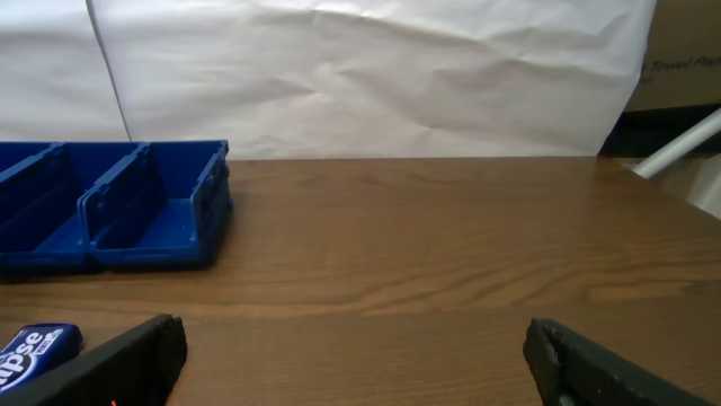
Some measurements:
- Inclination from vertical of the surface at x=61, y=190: 0°
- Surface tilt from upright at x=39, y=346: 86°
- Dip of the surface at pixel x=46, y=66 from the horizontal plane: 88°
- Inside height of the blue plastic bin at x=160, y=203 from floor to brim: 0.081 m
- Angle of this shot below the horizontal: 30°
